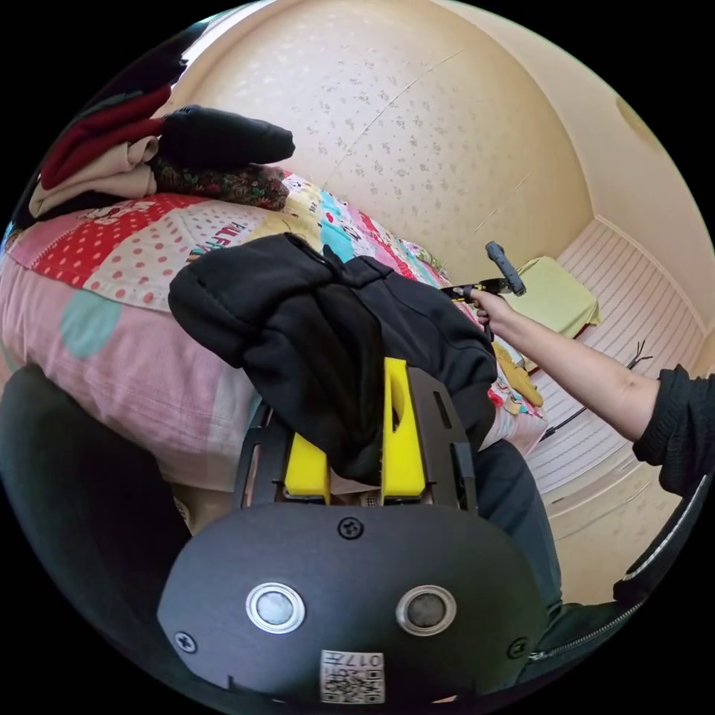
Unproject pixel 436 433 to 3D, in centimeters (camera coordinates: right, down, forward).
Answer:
(3.1, 2.7, 8.0)

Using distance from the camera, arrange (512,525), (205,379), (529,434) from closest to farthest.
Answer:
(205,379), (512,525), (529,434)

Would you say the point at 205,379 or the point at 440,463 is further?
the point at 205,379

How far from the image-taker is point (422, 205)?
4.569ft

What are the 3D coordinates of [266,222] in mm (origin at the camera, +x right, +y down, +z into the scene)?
(-172, -262, 313)

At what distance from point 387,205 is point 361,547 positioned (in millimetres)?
1892

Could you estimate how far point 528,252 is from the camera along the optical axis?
1699 mm

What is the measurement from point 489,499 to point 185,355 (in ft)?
1.746

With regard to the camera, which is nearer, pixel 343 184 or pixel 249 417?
pixel 249 417

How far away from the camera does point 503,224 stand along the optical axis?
1480 millimetres

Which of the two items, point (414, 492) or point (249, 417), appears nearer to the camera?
point (414, 492)

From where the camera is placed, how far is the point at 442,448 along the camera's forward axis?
0.243ft

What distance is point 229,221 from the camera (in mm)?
236

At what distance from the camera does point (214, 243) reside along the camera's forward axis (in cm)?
18.3

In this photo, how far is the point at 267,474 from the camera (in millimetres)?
64

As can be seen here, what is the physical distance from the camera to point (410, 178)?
1213 mm

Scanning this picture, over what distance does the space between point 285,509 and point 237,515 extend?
0.58 inches

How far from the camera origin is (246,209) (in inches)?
12.23

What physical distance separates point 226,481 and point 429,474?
7.61 inches

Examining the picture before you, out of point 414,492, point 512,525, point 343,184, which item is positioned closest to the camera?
point 414,492

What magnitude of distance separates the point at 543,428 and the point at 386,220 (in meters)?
1.835

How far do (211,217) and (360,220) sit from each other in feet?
3.974

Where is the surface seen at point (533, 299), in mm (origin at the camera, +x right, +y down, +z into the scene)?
(1851, -700, 1727)
